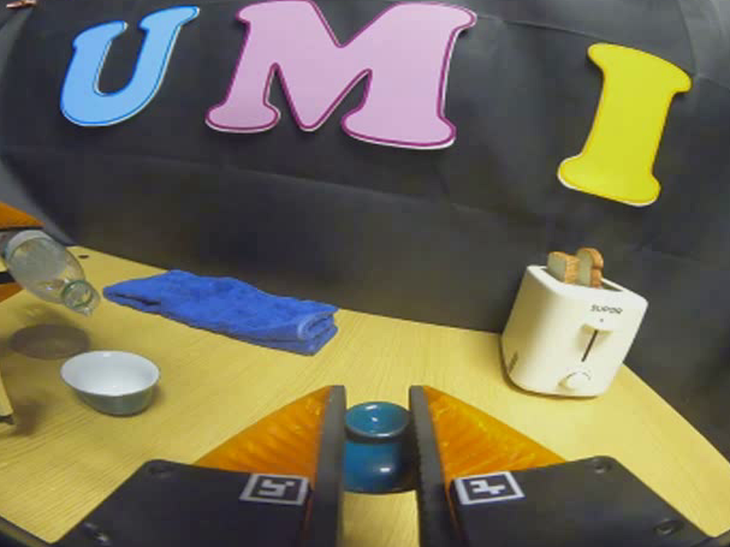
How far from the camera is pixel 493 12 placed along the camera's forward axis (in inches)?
17.04

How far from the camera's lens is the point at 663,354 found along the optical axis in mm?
490

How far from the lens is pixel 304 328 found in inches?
18.48

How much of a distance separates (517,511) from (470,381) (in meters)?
0.40

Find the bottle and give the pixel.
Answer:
(42, 269)

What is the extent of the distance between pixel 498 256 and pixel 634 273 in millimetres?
222

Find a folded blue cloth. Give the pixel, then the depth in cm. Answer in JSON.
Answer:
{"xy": [223, 308], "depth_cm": 53.9}

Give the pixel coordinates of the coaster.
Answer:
[46, 340]

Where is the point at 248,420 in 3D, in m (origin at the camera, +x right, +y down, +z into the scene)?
(-0.102, 0.147, 0.304)

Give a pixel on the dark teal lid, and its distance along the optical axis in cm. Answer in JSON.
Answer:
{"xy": [377, 449], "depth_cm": 11.4}

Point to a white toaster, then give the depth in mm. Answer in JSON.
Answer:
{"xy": [571, 327], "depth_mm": 338}

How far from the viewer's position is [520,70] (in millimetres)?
444

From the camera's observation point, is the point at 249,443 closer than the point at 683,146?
Yes

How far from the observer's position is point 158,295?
0.52 meters

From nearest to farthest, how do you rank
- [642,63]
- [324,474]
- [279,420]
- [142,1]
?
[324,474]
[279,420]
[642,63]
[142,1]

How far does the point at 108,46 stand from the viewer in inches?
21.28

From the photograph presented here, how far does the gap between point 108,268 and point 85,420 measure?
50.5 cm

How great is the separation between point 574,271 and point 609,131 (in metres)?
0.25

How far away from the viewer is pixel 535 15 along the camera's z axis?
41.8 centimetres

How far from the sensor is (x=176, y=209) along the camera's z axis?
0.62 m

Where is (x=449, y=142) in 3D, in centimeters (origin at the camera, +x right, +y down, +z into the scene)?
(11.6, -20.3, 48.9)

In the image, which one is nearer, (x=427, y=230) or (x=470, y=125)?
(x=470, y=125)
